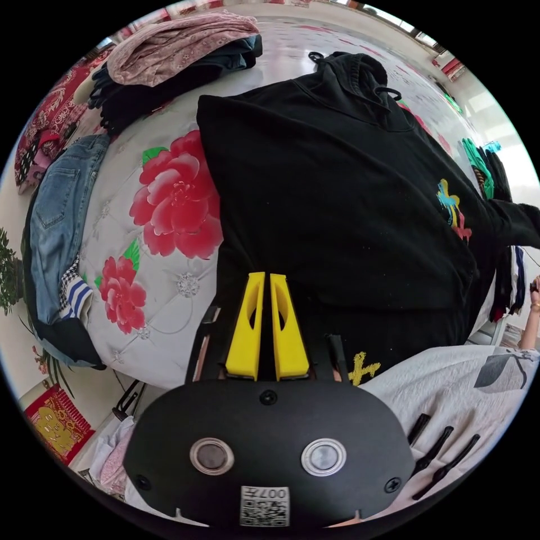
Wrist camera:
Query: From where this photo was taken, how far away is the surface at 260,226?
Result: About 17.8 centimetres.
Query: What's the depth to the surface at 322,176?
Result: Approximately 16.1 centimetres.
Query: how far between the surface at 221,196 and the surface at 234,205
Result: ~2.5 centimetres
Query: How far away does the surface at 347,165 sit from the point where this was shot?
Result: The camera is 15.9 centimetres from the surface at 347,165.
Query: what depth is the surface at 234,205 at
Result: I'd estimate 17.2 centimetres.
